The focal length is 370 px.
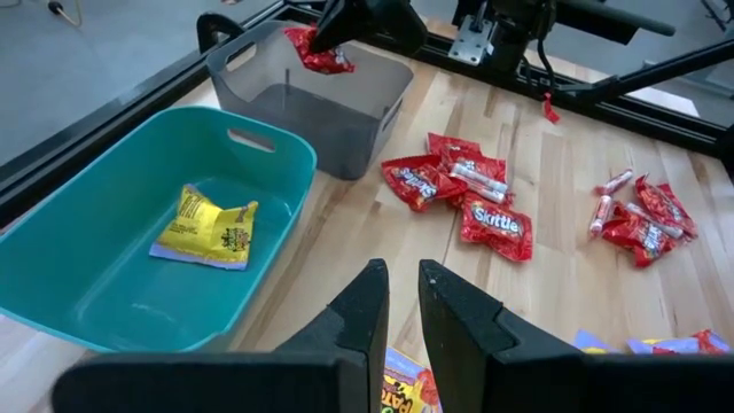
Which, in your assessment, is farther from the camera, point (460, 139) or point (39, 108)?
point (39, 108)

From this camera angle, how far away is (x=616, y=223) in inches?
16.04

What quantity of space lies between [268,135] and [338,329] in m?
0.288

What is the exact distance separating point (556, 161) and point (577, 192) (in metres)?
0.055

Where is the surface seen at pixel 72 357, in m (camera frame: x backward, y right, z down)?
(-0.256, -0.207, 0.102)

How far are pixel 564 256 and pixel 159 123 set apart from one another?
406 mm

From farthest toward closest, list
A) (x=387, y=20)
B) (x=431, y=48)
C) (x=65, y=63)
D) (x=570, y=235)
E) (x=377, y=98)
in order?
(x=65, y=63) > (x=431, y=48) > (x=377, y=98) > (x=570, y=235) > (x=387, y=20)

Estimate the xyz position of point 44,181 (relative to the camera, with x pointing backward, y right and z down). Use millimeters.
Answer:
(-325, -289, -25)

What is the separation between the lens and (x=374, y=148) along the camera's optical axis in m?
0.395

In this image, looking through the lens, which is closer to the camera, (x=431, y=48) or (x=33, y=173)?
(x=33, y=173)

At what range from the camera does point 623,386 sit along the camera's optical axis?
0.116 feet

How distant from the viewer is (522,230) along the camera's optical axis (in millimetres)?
384

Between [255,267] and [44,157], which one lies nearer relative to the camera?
[255,267]

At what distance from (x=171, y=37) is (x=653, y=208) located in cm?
243.4

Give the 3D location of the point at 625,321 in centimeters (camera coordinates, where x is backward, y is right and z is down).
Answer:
(-34.5, 23.9, 10.4)

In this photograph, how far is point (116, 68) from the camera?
185.3 centimetres

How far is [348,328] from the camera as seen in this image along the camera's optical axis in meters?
0.066

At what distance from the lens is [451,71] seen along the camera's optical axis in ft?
1.967

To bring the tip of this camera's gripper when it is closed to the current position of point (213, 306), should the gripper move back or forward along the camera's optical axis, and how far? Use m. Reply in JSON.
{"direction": "forward", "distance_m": 0.182}

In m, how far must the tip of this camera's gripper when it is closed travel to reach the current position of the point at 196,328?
0.230

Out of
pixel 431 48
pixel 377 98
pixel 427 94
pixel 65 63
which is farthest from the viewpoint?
pixel 65 63

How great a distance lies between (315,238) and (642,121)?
0.533 m

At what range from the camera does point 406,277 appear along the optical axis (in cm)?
33.9

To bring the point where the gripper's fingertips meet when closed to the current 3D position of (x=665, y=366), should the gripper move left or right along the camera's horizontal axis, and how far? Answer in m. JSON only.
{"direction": "right", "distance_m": 0.018}

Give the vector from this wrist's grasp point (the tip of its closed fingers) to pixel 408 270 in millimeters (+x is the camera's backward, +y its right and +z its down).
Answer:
(-236, 26, 37)

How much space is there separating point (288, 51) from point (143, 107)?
0.193m

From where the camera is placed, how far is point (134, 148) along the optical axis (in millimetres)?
295
